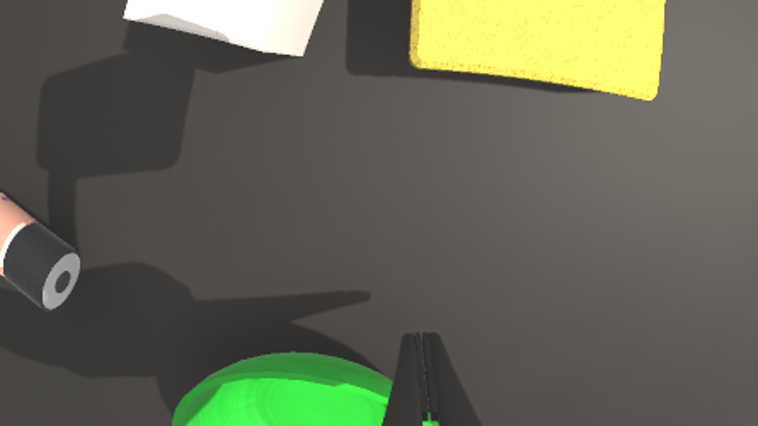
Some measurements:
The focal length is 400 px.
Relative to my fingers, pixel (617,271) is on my right.
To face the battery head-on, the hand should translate 17.1 centimeters left and 2.7 centimeters up.
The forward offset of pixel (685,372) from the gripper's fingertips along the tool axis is 2.9 centimeters.
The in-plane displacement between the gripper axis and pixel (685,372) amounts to 15.8 centimeters right and 6.2 centimeters down.
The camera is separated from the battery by 12.1 centimeters.
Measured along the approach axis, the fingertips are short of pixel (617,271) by 3.1 centimeters.
